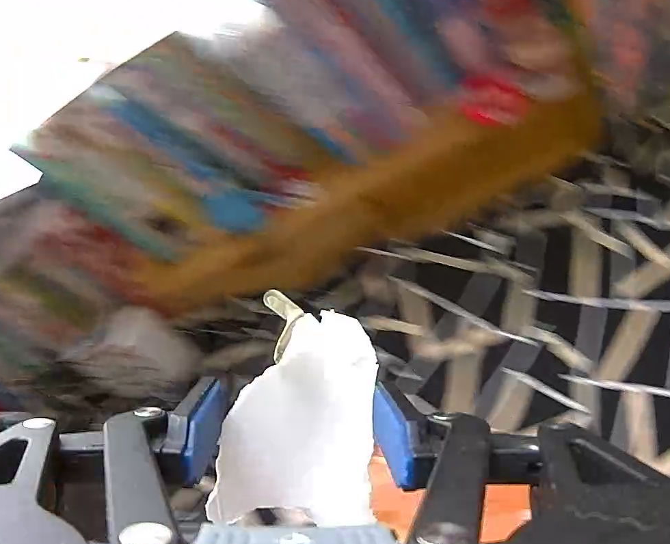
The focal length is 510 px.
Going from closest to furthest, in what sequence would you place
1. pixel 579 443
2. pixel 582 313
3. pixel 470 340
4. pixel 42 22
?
pixel 579 443 → pixel 582 313 → pixel 470 340 → pixel 42 22

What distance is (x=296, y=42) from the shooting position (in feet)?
1.27

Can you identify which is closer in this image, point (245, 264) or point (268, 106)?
point (268, 106)

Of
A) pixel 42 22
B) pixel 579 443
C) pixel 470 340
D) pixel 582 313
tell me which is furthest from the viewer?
pixel 42 22

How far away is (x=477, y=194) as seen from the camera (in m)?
0.49

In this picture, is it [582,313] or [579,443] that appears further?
[582,313]

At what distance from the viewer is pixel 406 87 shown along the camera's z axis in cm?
44.0

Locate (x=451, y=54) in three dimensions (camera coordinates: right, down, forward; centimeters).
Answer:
(10.8, -19.7, 42.6)

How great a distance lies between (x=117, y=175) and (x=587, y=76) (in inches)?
18.58

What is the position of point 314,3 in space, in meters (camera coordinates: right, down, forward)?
(-0.013, -0.217, 0.372)

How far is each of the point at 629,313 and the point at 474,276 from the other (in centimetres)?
14.3

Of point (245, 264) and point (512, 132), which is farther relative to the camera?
point (245, 264)

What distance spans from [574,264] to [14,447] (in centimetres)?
41.6

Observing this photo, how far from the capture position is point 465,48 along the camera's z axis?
42.3 centimetres

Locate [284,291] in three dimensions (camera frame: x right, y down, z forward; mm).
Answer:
(-54, 21, 552)

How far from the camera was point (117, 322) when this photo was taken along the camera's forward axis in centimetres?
55.0

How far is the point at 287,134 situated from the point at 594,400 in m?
0.37

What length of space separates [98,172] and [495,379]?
43.3 centimetres

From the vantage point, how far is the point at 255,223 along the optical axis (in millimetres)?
509

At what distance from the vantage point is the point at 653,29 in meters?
0.34

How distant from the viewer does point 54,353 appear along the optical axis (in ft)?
2.03

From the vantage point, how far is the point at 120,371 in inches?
21.99

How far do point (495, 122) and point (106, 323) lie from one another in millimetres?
476
